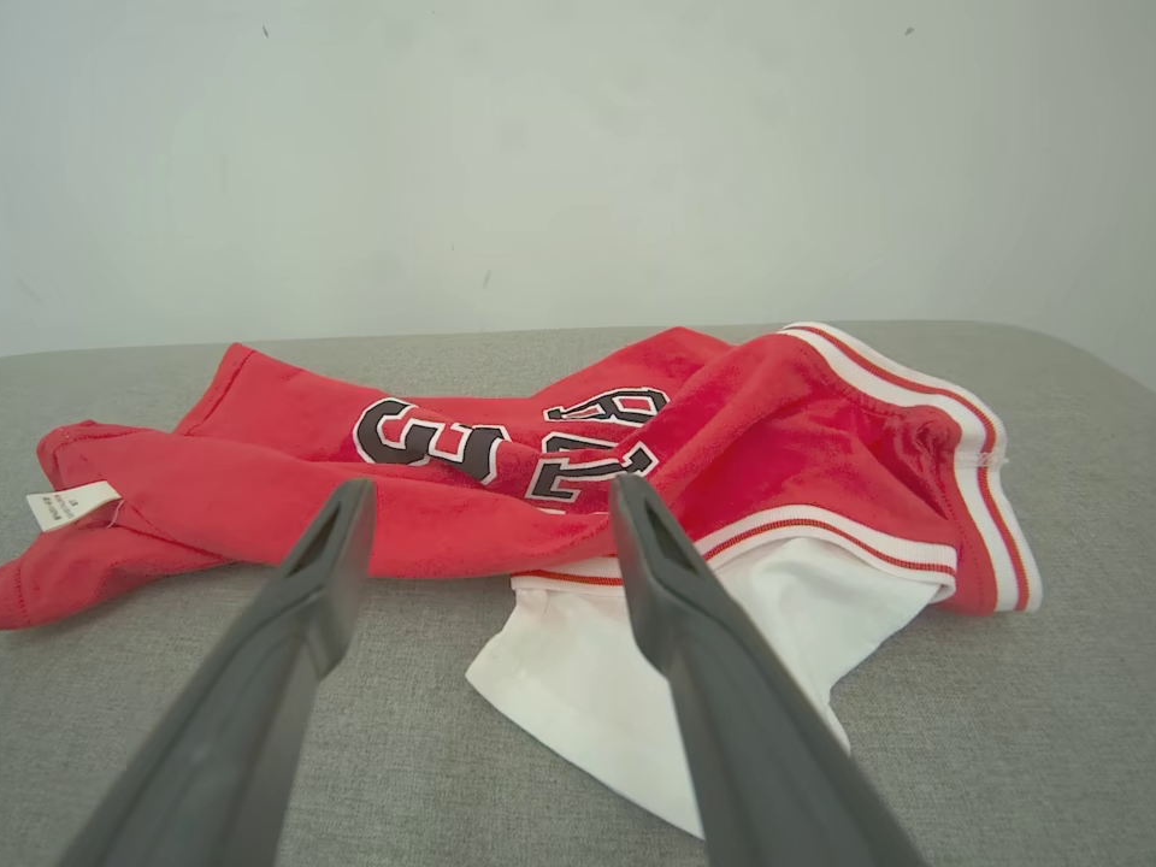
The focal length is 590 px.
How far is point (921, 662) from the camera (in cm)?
20.4
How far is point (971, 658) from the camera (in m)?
0.204
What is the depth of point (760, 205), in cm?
56.3
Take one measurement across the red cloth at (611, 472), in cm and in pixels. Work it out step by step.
Actual size ~ 41.1 cm
Endpoints: (52, 481), (998, 467)
Apparent size = sqrt((998 - 52)**2 + (481 - 467)**2) = 946 px
